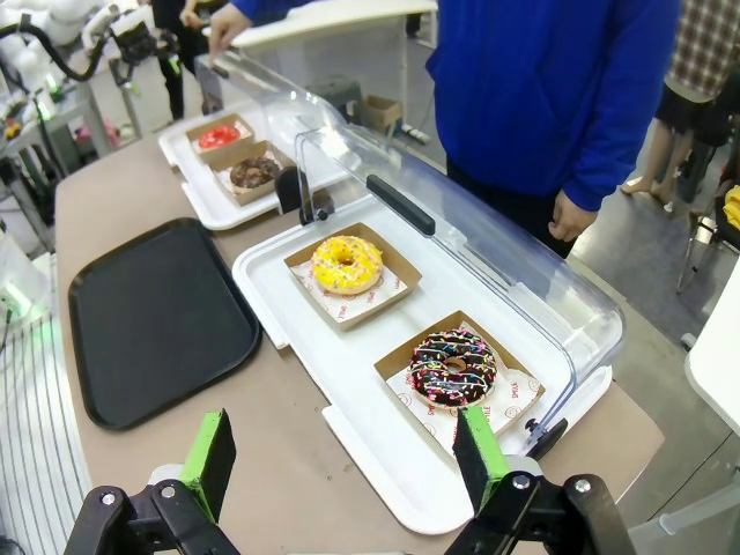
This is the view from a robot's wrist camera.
How far back from the lens is the yellow donut at (342, 264)?
A: 357 millimeters
B: 557 millimeters
=> B
How far back from the lens is the sprinkled donut at (453, 367)?
A: 431 millimeters
B: 245 millimeters
=> A
How far back from the lens is pixel (89, 355)?
A: 1020 millimeters
B: 506 millimeters
=> B
How far back from the lens is pixel (110, 26)?
A: 342 millimeters
B: 553 millimeters
=> B
